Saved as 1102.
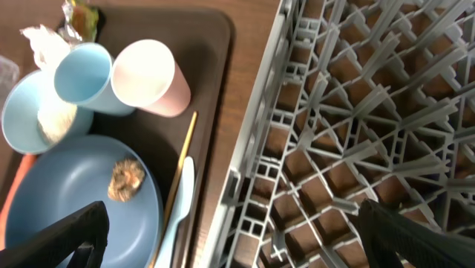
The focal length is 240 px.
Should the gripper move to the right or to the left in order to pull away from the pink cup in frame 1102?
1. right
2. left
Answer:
1
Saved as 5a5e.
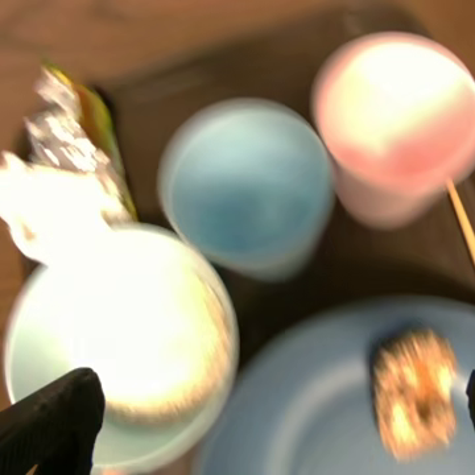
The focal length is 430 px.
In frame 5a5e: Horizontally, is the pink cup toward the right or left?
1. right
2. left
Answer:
1
